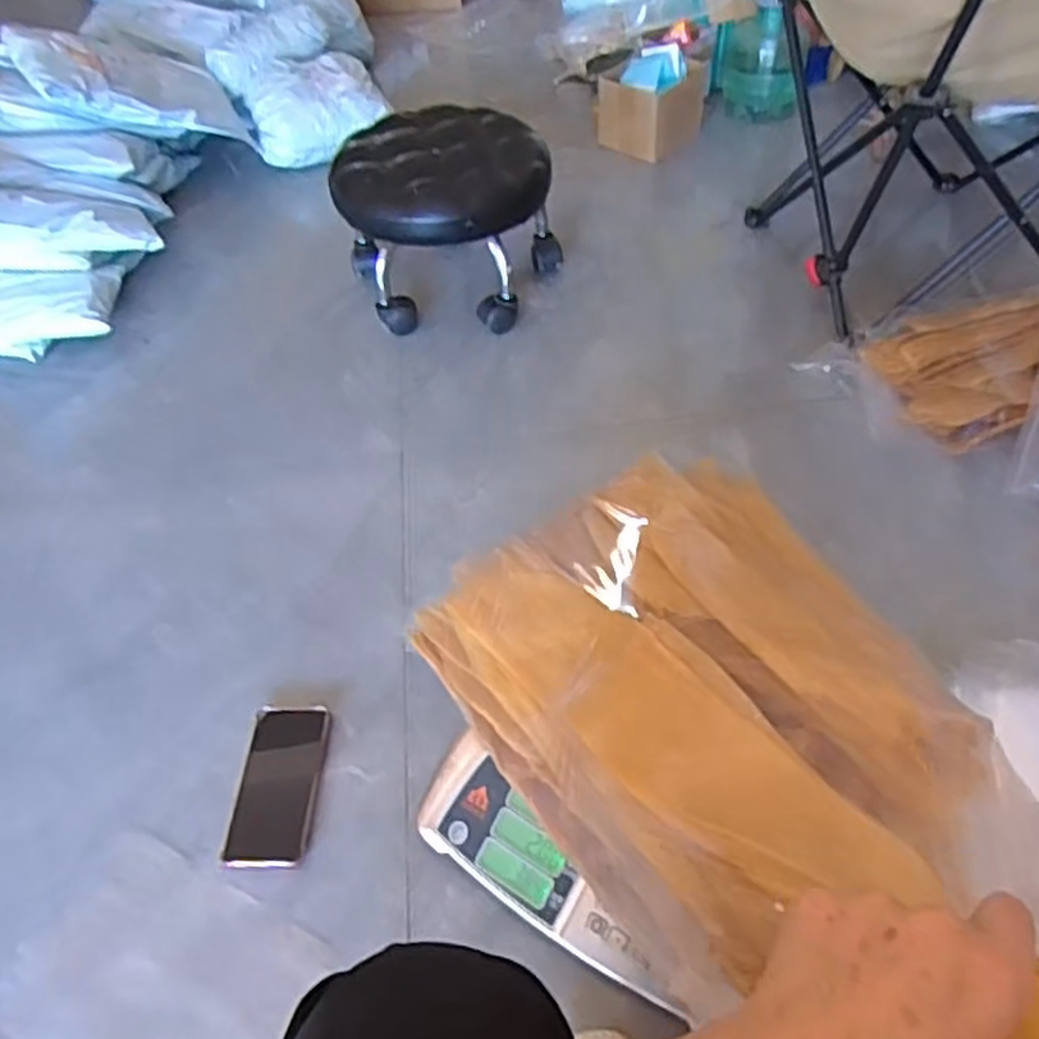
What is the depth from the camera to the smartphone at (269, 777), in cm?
81.8
